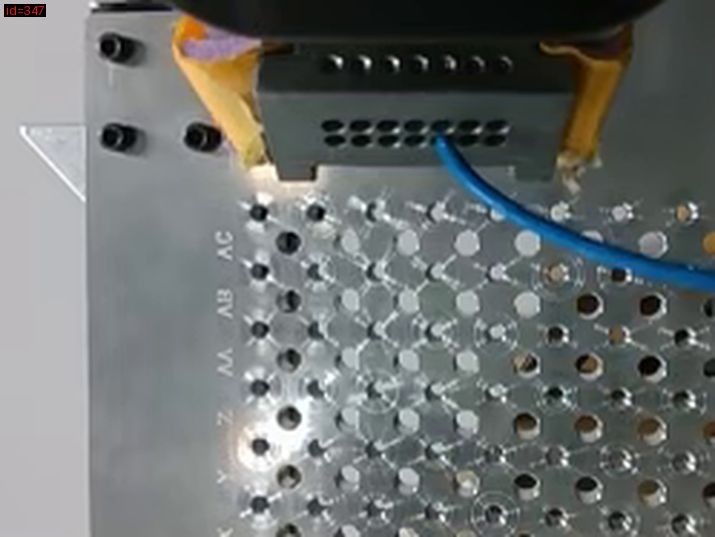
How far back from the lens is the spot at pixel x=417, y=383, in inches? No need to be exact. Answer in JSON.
{"value_in": 11}

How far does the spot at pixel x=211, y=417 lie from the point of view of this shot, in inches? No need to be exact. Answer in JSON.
{"value_in": 12}

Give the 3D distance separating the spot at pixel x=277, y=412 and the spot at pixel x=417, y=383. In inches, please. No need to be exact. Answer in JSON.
{"value_in": 2}

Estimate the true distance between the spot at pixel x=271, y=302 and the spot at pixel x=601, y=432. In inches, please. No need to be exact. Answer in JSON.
{"value_in": 5}

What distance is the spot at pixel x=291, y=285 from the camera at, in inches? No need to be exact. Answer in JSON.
{"value_in": 12}

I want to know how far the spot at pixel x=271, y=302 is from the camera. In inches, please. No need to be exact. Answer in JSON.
{"value_in": 12}

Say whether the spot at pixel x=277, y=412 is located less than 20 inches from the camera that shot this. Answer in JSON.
{"value": true}

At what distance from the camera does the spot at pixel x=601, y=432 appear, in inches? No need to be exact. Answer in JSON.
{"value_in": 11}

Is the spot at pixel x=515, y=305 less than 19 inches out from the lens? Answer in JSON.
{"value": true}

